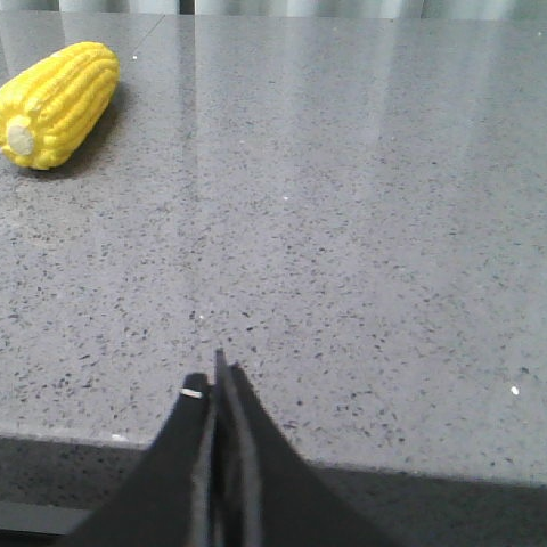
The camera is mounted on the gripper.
Query: Sideways adjustment for the corn at <45, 111>?
(A) right 91 millimetres (B) left 91 millimetres
Result: B
Query: How far ahead of the fingertips is the corn at <45, 111>, measured along the gripper's pointing direction?
(A) 144 millimetres (B) 308 millimetres (C) 99 millimetres (D) 211 millimetres
Result: D
Query: in gripper-cam coordinates, is the corn at <45, 111> an up move or a down move?
(A) down (B) up
Result: B
